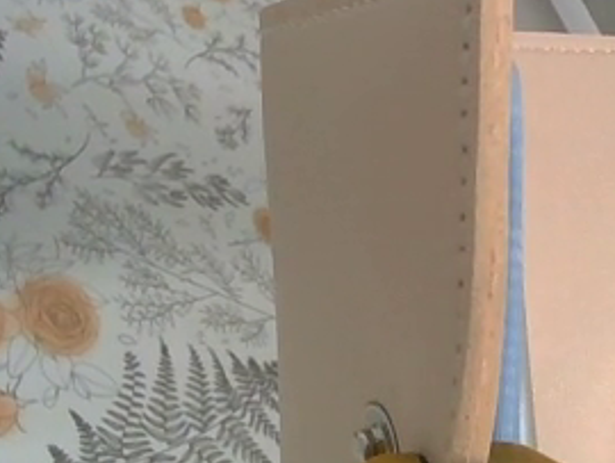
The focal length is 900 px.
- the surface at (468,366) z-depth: 8.4 centimeters
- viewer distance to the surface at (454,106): 8.6 centimeters
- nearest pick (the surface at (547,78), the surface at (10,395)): the surface at (547,78)
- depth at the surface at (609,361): 15.4 centimeters
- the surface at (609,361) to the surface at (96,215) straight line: 35.6 centimeters
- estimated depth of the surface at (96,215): 47.1 centimeters
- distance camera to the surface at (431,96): 8.9 centimeters
